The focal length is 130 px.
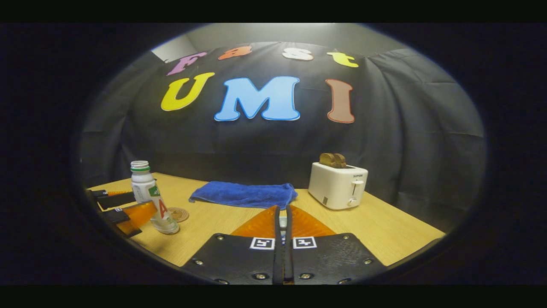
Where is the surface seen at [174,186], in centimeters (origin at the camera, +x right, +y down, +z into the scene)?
(-45.2, 11.5, 44.0)

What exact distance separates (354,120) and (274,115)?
0.393m

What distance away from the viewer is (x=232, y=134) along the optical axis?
0.532 metres

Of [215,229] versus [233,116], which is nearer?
[215,229]

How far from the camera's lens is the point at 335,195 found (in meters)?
0.363

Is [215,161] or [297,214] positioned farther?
[215,161]

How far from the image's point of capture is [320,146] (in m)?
0.540

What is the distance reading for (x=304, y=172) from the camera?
1.868 feet

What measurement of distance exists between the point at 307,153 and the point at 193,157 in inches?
21.89

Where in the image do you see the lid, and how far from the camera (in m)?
(281, 221), 0.104 m

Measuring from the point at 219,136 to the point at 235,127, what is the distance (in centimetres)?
8.8

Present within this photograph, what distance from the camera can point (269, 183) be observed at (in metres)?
0.586

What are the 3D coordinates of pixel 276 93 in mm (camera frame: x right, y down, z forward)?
(12, -356, 486)

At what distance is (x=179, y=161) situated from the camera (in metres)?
0.567

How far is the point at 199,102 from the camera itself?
0.498 meters

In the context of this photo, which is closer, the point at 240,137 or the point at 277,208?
the point at 277,208

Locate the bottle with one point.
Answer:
(149, 193)

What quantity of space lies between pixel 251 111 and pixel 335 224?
1.861ft

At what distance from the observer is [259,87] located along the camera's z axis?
1.578 ft
